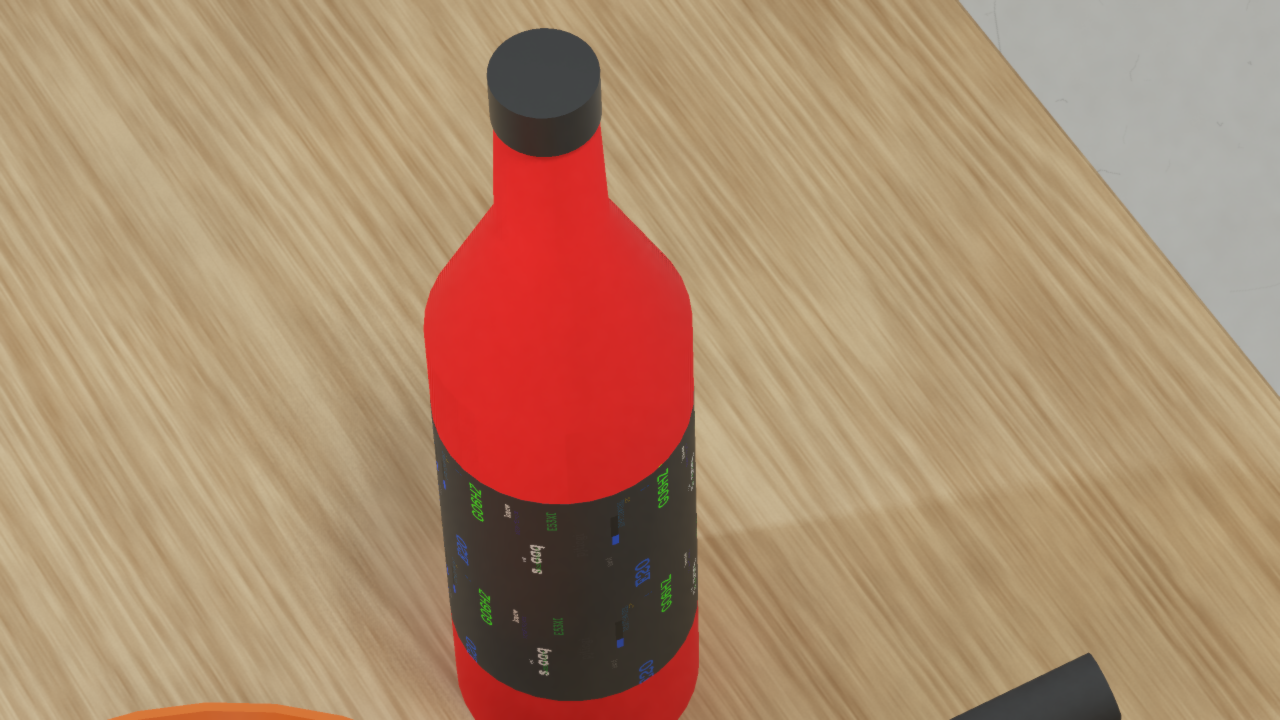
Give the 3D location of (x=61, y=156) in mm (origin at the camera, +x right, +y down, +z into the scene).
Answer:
(-194, -68, 1690)

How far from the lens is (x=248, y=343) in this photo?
1646 mm

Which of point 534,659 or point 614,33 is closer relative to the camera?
point 534,659

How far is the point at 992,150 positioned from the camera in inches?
66.29

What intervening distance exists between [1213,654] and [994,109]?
222 millimetres

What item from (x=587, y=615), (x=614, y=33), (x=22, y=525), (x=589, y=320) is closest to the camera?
(x=589, y=320)

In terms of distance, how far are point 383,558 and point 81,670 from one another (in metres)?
0.102

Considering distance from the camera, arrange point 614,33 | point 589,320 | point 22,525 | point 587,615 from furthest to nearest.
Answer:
point 614,33
point 22,525
point 587,615
point 589,320

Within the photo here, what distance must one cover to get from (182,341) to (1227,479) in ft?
1.122

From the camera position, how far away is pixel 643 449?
4.665 ft

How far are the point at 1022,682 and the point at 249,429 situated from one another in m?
0.264

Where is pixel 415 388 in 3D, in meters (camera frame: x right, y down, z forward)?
(-0.073, 0.009, 1.634)

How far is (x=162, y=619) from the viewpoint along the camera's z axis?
158.7cm

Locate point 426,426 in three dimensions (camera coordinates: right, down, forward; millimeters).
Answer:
(-69, 21, 1626)

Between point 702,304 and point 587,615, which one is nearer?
point 587,615

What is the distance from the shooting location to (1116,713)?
1.484m

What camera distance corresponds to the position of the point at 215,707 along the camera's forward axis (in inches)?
59.69

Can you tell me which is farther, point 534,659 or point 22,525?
point 22,525

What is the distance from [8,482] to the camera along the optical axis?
161.7cm

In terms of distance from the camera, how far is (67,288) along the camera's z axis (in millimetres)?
1660

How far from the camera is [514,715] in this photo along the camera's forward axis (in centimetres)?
153.7

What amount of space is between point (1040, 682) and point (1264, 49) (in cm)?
118.4
